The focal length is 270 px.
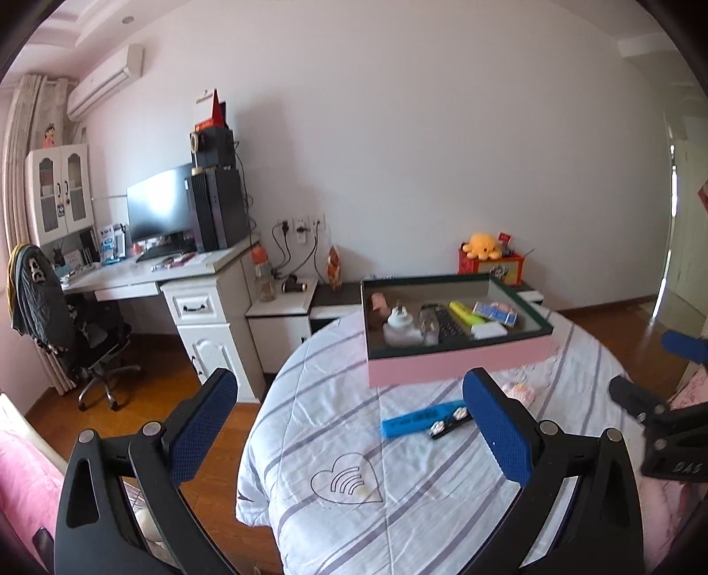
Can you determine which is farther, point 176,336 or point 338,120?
point 176,336

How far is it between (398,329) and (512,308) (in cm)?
23.1

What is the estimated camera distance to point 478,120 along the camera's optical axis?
1150 millimetres

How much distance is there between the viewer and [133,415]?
106.6 cm

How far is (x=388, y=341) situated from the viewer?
0.398 m

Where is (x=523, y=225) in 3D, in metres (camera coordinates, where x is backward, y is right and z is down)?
(-1.360, 1.056, -0.395)

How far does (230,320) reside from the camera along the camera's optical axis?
1.053 meters

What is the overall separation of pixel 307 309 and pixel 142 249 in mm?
1252

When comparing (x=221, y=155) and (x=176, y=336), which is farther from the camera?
(x=176, y=336)

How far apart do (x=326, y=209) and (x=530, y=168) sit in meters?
1.241

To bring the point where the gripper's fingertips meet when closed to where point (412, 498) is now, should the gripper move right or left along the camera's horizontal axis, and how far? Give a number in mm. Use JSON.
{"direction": "right", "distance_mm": 59}

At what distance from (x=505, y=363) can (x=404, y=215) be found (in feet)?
3.818

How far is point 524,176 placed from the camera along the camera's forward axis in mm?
1247

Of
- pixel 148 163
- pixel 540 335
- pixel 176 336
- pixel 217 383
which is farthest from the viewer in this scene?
pixel 176 336

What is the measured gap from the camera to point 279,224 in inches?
55.23

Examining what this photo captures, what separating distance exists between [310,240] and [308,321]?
1.531ft

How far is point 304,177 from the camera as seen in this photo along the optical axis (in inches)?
51.55

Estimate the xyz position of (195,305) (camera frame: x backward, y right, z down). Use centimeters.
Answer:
(-99.2, -62.0, 6.0)

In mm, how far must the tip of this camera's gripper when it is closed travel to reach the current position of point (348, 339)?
318

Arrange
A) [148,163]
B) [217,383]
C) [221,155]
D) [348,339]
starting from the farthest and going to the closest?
[148,163]
[221,155]
[348,339]
[217,383]

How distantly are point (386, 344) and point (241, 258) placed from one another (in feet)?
3.179

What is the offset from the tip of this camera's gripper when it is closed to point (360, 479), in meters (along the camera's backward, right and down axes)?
(-0.084, 0.013, 0.145)

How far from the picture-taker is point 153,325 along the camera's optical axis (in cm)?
170.6

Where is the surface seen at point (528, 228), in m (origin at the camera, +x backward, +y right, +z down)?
(-1.365, 1.099, -0.381)

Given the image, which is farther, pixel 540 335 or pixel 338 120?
pixel 338 120

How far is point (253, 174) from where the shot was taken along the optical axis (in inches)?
51.23

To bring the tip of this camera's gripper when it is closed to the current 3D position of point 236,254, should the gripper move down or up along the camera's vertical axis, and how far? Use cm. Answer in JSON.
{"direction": "up", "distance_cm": 19.6}
